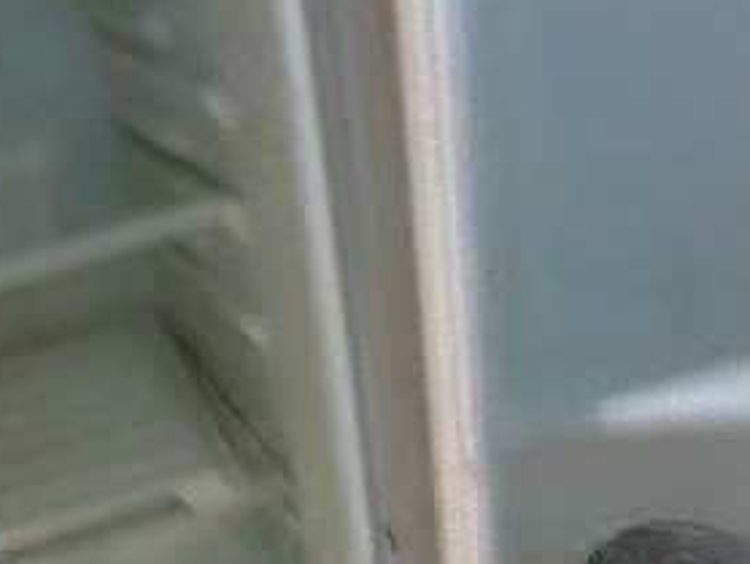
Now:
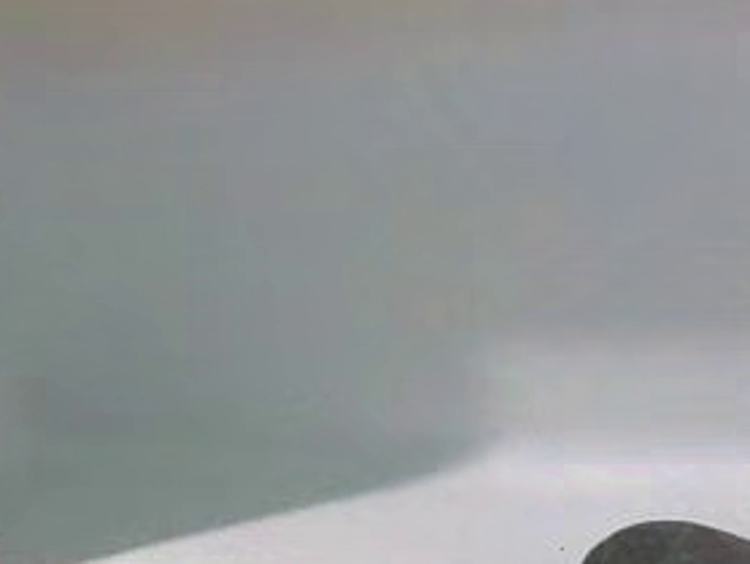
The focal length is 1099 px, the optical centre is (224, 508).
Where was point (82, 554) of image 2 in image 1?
[646, 383]
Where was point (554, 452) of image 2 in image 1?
out of view
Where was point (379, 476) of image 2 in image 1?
out of view
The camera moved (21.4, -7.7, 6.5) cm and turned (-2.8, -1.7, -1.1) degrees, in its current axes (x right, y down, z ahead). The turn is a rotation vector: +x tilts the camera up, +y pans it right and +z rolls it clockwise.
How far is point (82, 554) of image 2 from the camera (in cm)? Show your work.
In image 1: (646, 383)
Lens distortion: small
Corrected for the turn = (646, 383) rotated by (2.8, 1.7, 1.1) degrees = (690, 335)
Shift in x = 690 − 82 = 608 px
Pixels from centre = 690 − 224 = 466 px
Depth = (focal length × move right − pixels from centre × move ahead) ÷ shift = (1099 × 21.4 − 466 × 6.5) ÷ 608 = (23518.6 − 3029) ÷ 608 = 20489.6 ÷ 608 = 33.7 cm
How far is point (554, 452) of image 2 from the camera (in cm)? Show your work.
In image 1: out of view, so can't triangulate
Depth by eye ≈ 32.3 cm
